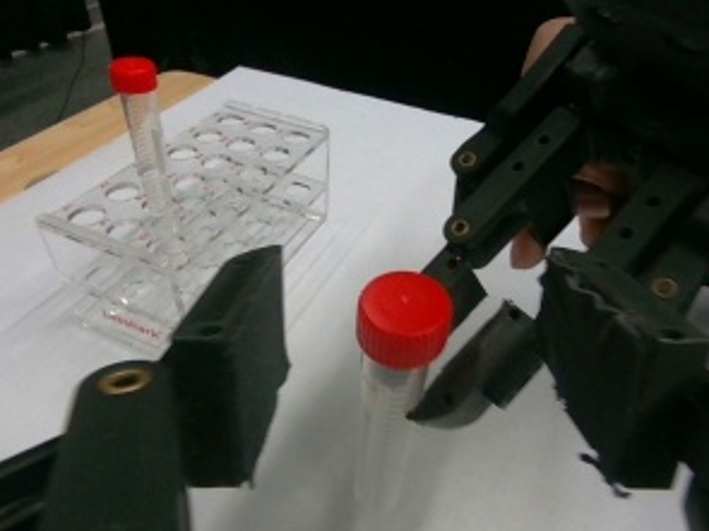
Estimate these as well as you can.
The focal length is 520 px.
Operator: Is it the case that the point at (580, 200) is closer to the camera than the point at (412, 203)?
Robot: Yes.
Operator: Find the depth of the point at (80, 219).
Robot: 25.8 centimetres.
Operator: What depth does the camera see the point at (676, 25) at?
Robot: 11.0 centimetres.
Operator: What is the distance between the camera and the point at (623, 522)?
Robot: 22.3 centimetres.
Operator: What distance separates the point at (640, 496) from the camera?
Robot: 23.2 centimetres.
Operator: Estimate depth: the point at (75, 37).
Robot: 235.1 centimetres.
